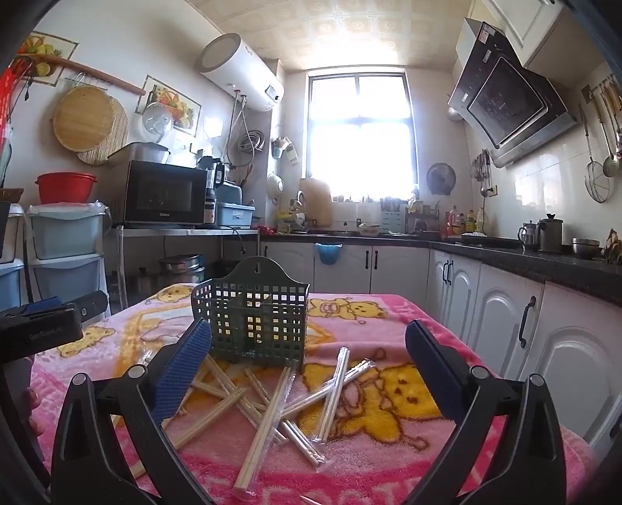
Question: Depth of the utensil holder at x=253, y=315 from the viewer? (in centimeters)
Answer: Maybe 32.3 centimeters.

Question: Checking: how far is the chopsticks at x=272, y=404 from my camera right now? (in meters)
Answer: Close to 0.232 meters.

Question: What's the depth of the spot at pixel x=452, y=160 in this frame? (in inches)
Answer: The camera is 72.1 inches from the spot at pixel x=452, y=160.

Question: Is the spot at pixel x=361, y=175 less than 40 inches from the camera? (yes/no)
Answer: No

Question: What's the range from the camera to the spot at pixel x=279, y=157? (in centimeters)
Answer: Somewhere near 216.7 centimeters.

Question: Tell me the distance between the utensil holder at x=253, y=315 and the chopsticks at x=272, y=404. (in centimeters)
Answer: approx 13.1 centimeters

